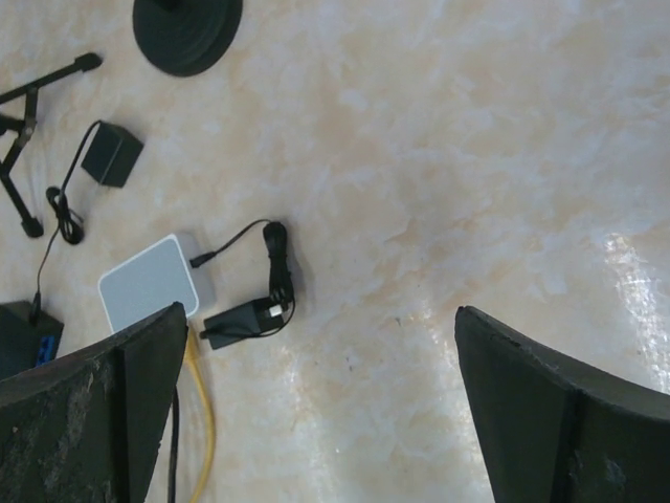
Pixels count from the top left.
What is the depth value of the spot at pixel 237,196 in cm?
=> 37.6 centimetres
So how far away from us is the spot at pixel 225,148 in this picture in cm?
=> 38.0 centimetres
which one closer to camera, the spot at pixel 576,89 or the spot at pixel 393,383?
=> the spot at pixel 576,89
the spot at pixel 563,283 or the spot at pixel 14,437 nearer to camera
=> the spot at pixel 14,437
